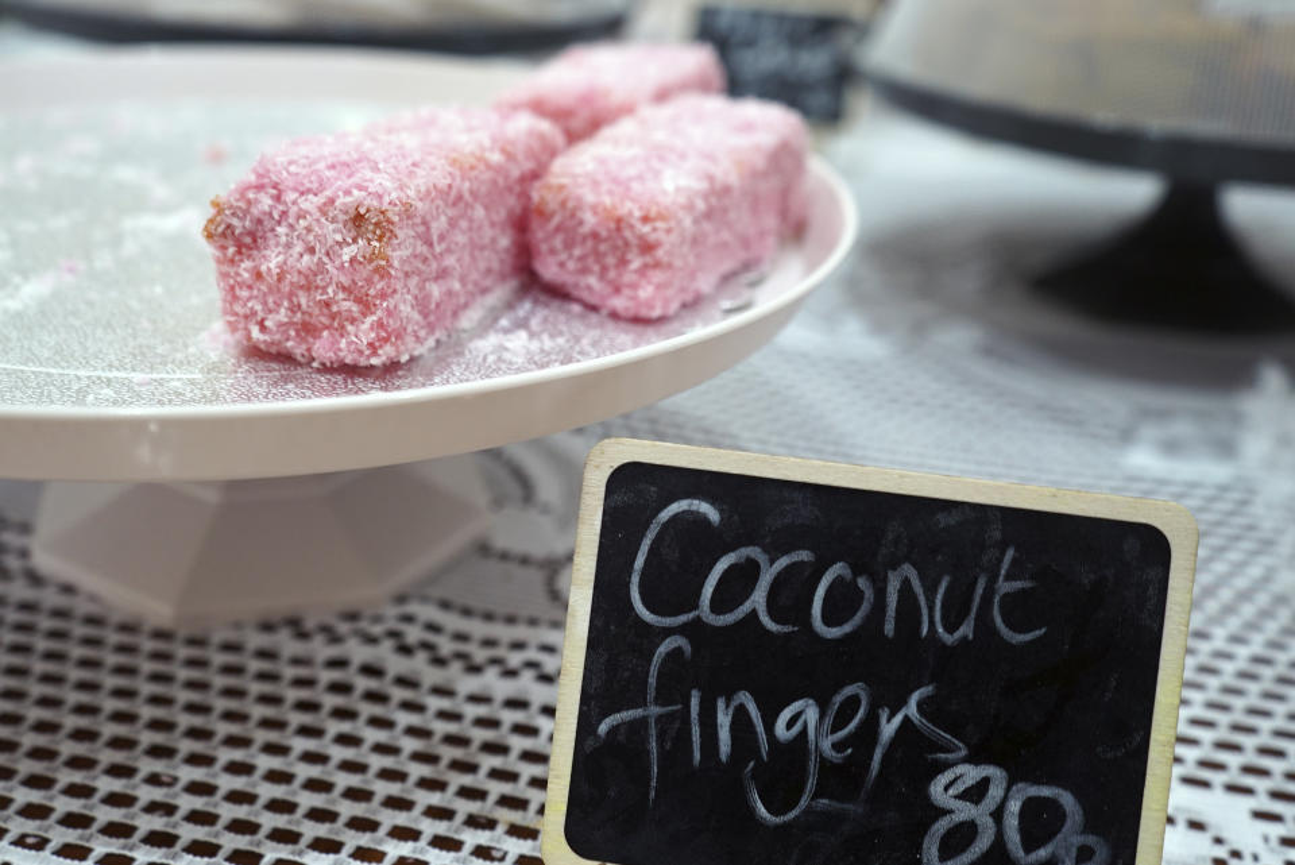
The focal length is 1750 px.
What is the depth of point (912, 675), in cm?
32.0
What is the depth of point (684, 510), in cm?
32.4
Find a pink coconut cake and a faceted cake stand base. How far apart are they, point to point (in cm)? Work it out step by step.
Pink coconut cake: pixel (377, 232), depth ≈ 35.0 cm
Faceted cake stand base: pixel (258, 541), depth ≈ 42.6 cm
Gap in the image plane ≈ 7.8 cm
Depth gap = 42.6 − 35.0 = 7.6 cm
Straight-line distance = √(gap in the image plane² + depth gap²) = √(7.8² + 7.6²) = 10.9 cm
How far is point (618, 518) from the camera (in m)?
0.325
